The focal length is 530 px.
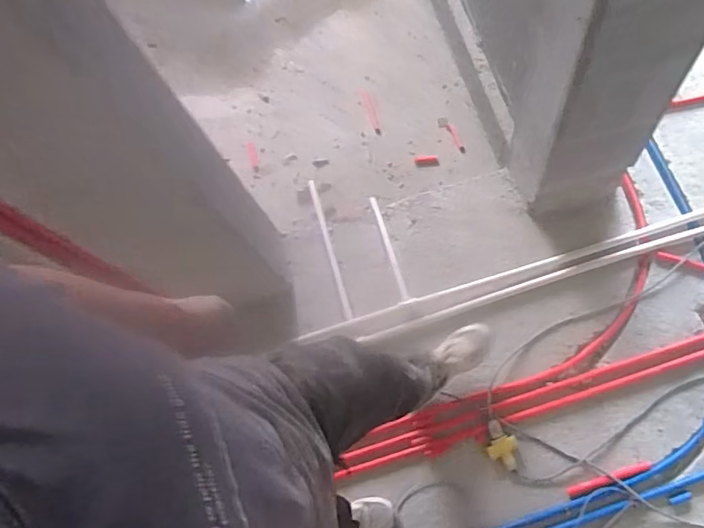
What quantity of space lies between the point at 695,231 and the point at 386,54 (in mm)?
1522

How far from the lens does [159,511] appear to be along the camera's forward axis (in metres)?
0.268

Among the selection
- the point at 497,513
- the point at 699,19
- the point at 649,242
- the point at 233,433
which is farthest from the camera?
the point at 649,242

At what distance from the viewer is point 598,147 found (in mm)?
1264

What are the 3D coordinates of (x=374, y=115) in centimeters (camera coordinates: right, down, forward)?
(11.5, -63.5, 230.3)

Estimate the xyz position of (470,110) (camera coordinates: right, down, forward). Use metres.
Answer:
(0.478, -0.607, 2.052)

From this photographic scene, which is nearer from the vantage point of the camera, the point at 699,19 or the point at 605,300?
the point at 699,19

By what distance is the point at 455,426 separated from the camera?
4.770 ft

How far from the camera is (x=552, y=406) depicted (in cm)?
142.1

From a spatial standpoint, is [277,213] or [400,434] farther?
[277,213]

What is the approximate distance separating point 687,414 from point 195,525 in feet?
4.920

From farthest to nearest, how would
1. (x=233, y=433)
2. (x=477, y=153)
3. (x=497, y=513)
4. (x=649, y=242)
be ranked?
(x=477, y=153), (x=649, y=242), (x=497, y=513), (x=233, y=433)

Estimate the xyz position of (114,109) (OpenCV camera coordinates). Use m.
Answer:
(-0.370, -0.249, 0.953)

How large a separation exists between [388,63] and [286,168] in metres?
0.661

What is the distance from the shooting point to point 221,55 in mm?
2531

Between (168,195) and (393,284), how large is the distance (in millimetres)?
760

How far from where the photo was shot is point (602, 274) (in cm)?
151.8

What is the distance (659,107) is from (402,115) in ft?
3.969

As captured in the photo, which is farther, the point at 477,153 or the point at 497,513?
the point at 477,153

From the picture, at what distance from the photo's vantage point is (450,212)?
1720 mm

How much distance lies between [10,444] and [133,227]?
926mm

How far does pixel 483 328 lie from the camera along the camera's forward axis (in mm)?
1421

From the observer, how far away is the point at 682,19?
928mm
